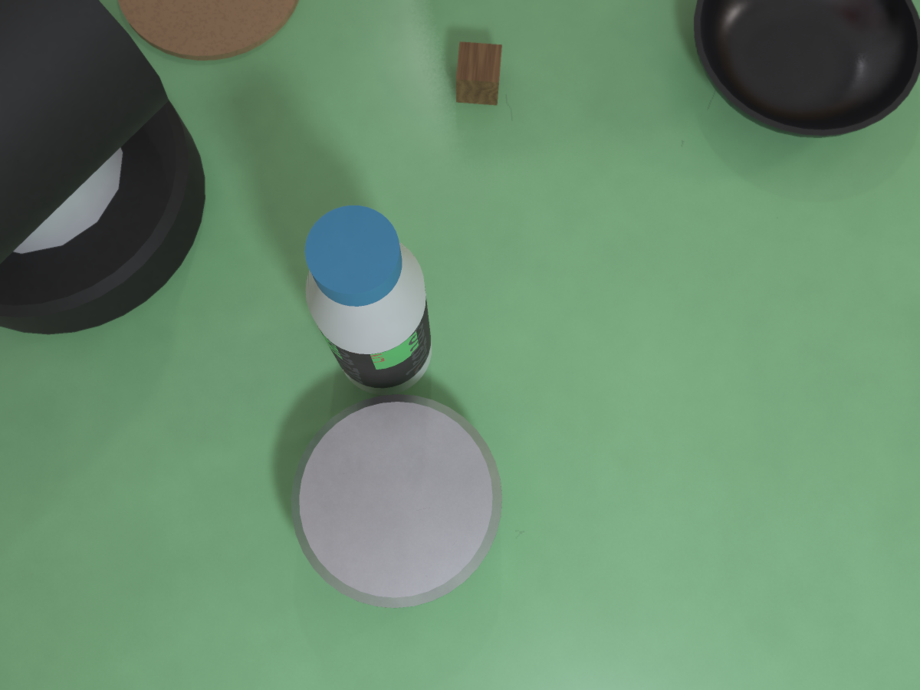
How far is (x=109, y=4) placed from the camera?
1.431 ft

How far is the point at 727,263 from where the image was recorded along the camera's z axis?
0.401 meters

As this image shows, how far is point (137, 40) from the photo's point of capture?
431 mm

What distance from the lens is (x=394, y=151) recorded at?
415mm

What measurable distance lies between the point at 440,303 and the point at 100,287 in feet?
0.486

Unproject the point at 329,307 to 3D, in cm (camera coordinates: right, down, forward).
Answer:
(-4.4, -1.3, 28.7)

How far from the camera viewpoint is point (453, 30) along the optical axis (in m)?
0.433

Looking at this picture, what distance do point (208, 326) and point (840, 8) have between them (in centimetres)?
35.0

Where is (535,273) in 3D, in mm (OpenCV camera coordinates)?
(36, -34, 399)

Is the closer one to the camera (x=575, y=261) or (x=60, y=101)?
(x=60, y=101)

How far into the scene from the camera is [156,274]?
0.381 m

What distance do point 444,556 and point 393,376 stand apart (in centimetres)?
7.6

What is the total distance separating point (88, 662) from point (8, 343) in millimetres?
148

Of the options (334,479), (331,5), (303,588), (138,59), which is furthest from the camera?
(331,5)

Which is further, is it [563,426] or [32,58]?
[563,426]

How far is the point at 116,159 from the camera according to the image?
369 millimetres

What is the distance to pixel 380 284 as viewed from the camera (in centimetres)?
26.6
